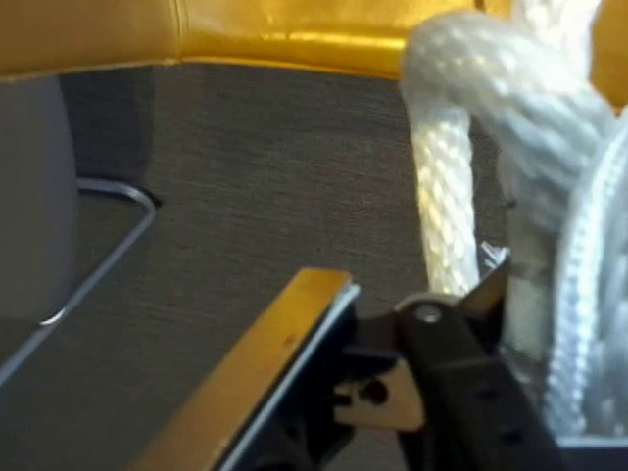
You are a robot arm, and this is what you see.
* **3D dist the surface at (2, 131) to the surface at (480, 424) (mm):** 965
* **3D dist the surface at (140, 73) to the surface at (116, 420) (mm):** 870
* **3D dist the surface at (40, 99) to the surface at (497, 400) (mm):** 946
